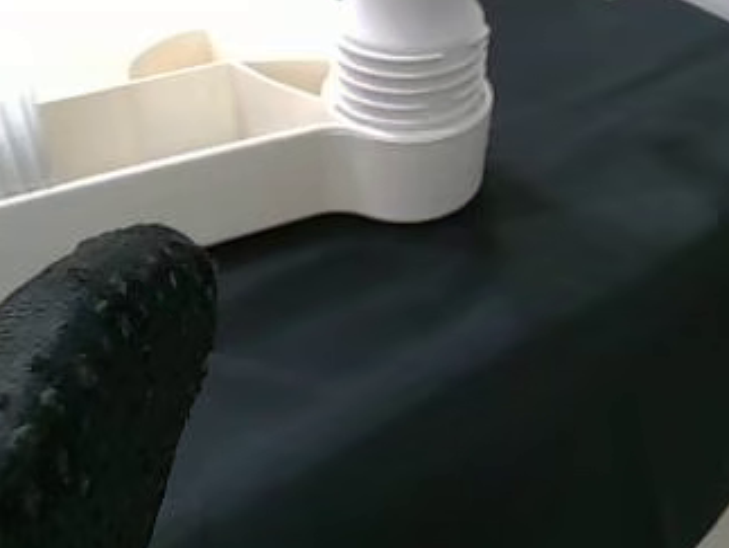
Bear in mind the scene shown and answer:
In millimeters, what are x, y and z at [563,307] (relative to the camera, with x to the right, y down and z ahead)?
(59, 10, 269)

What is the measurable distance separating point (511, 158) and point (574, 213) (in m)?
0.035

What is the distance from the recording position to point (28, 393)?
0.216ft

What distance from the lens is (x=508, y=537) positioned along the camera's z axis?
10.40 inches

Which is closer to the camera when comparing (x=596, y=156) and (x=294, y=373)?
(x=294, y=373)

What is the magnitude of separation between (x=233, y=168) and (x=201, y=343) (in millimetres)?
166

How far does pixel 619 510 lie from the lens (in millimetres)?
293

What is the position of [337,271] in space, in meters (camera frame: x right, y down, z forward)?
(-0.007, -0.001, 0.272)

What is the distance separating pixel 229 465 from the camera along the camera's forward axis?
0.227 meters

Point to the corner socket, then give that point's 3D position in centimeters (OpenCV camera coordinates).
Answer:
[409, 140], at (1.4, -3.9, 26.3)

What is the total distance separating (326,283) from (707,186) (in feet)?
0.457

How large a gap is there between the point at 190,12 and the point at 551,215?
0.594ft

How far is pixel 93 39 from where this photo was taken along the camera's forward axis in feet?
1.159

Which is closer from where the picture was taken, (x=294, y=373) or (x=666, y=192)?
(x=294, y=373)

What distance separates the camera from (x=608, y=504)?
28.8cm

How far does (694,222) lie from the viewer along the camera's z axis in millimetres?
295

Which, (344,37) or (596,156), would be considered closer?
(344,37)

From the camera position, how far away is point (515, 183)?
30.4cm
